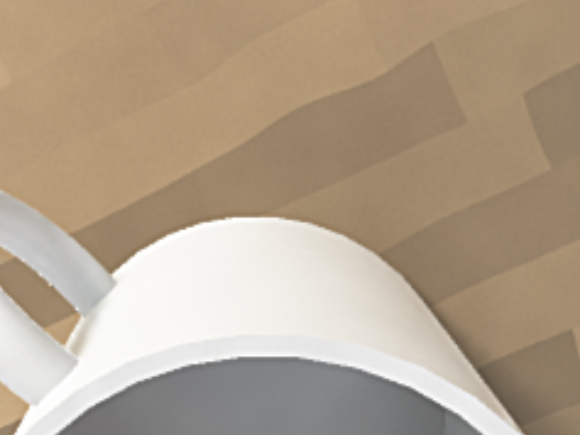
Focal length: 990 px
Operator: Need depth of the spot at x=564, y=252 from the camera.
Robot: 22.3 centimetres
Operator: What's the camera depth reading for the spot at x=3, y=414?
Robot: 22.2 centimetres
Operator: What is the depth value of the spot at x=206, y=116?
Robot: 21.4 centimetres
Operator: i need the depth for the spot at x=348, y=72
Robot: 21.4 centimetres
Operator: Quick sanity check: the spot at x=236, y=402 more than 40 centimetres out from the camera? Reply YES or NO.
Robot: NO
